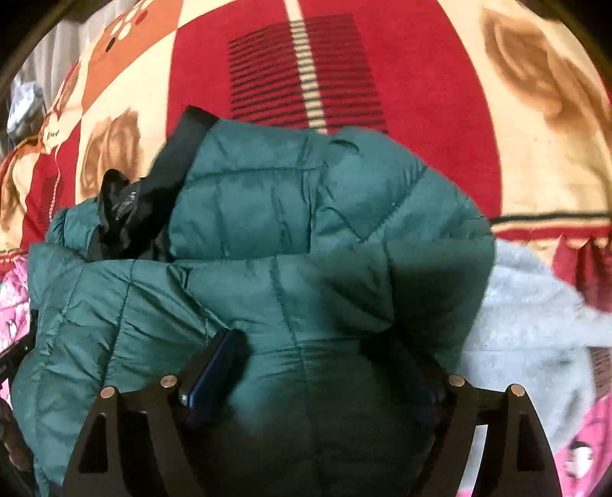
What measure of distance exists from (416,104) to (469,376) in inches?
7.04

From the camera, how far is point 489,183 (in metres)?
0.124

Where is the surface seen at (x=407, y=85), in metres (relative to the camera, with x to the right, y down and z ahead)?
(0.068, -0.127, 0.115)

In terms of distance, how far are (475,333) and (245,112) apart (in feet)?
0.719

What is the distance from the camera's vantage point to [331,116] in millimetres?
138

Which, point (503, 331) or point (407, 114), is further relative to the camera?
point (407, 114)

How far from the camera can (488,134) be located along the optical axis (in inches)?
4.36

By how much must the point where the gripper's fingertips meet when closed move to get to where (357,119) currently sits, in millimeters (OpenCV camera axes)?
(32, -139, 6)

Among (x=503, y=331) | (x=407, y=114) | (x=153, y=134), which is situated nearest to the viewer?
(x=503, y=331)

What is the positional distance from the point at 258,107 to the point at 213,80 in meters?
0.058

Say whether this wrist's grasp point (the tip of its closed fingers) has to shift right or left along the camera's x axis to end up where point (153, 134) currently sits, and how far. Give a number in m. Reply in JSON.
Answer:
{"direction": "left", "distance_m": 0.153}

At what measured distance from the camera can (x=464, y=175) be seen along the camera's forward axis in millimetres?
129

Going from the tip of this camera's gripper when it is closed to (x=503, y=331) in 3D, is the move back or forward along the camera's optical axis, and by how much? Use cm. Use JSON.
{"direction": "back", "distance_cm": 2.7}

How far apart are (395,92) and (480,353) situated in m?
0.179

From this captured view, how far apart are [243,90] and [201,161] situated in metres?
0.079

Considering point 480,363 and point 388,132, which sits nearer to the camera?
point 480,363

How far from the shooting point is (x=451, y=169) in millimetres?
130

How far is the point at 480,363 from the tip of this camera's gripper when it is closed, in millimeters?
108

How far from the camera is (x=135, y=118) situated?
161 mm

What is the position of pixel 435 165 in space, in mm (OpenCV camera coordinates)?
(87, -71, 133)

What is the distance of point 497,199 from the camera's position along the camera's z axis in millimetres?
125

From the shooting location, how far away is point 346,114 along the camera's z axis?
135 millimetres

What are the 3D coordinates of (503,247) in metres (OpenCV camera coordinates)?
(0.128, -0.014, 0.115)

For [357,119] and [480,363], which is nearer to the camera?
[480,363]

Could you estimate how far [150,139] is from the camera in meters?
0.168

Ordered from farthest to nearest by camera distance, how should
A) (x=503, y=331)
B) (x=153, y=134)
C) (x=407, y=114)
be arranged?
(x=153, y=134) > (x=407, y=114) > (x=503, y=331)

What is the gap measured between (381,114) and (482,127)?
0.077 metres
